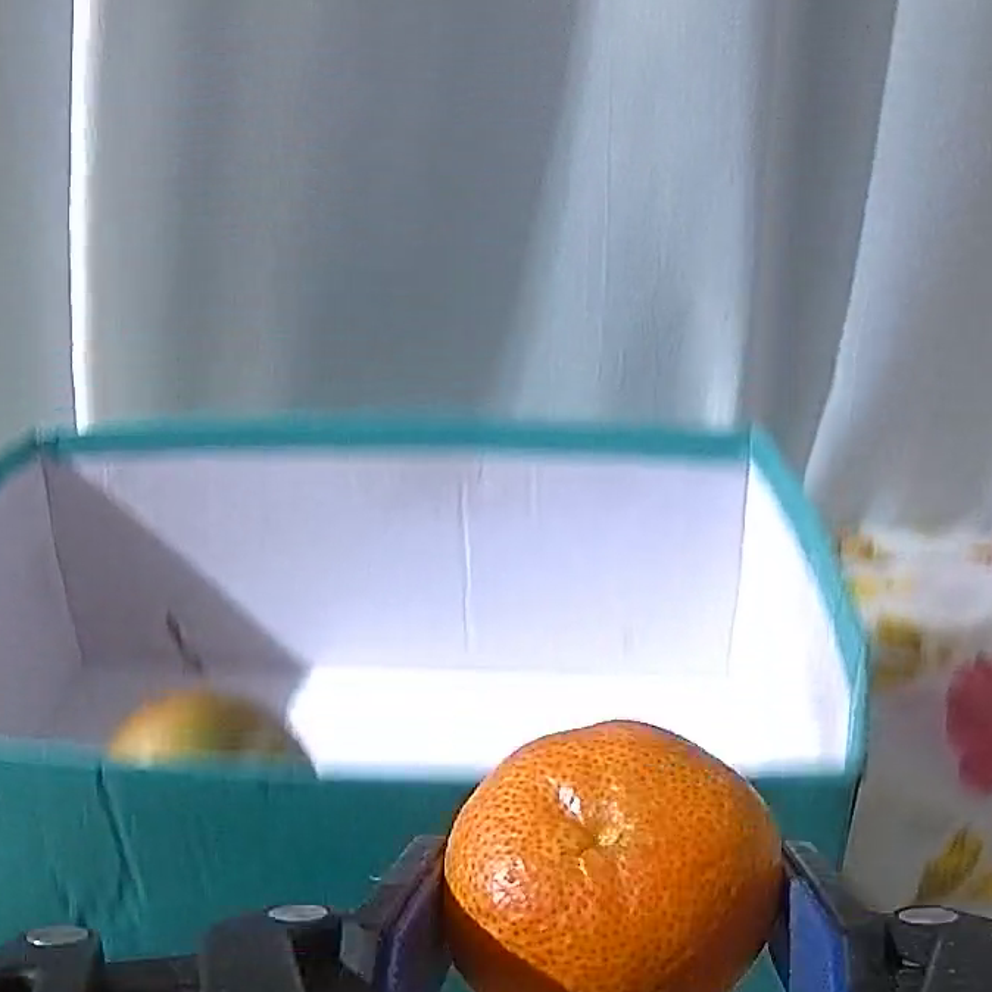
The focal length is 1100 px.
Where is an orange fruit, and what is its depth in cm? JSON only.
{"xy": [613, 861], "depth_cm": 11.7}
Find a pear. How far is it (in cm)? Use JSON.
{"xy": [196, 723], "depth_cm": 30.1}
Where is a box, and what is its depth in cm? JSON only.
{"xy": [433, 596], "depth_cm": 42.3}
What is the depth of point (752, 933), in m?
0.120
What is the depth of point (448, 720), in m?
0.412
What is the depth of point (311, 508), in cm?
40.7
